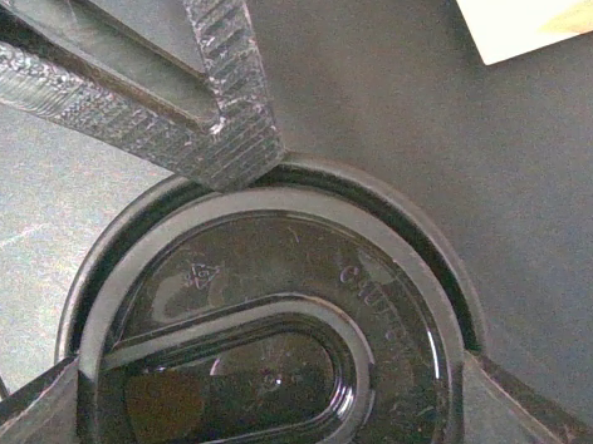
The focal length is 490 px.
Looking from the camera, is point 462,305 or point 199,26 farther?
point 462,305

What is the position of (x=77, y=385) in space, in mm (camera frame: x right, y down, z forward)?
(-37, 27, 80)

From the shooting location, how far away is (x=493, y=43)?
208 millimetres

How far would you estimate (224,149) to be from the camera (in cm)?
9.0

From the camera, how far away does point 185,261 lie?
0.09 metres

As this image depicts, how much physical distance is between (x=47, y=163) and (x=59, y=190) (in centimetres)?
1.3

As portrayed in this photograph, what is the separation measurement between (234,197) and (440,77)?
16.1 centimetres

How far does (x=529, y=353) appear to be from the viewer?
21.2 centimetres

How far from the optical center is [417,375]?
0.287 feet

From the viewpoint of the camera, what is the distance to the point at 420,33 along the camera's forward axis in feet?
0.72

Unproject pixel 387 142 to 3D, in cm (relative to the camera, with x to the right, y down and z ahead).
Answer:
(3.9, -3.4, 21.4)

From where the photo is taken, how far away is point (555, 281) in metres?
0.21

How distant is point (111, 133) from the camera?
82 mm

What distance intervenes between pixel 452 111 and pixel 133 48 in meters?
0.14

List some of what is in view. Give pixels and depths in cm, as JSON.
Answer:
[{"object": "black lid", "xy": [278, 369], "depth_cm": 8.9}]

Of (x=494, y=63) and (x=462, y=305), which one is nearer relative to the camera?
(x=462, y=305)

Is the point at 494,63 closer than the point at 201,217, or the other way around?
the point at 201,217

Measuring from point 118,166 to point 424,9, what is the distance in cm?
15.1
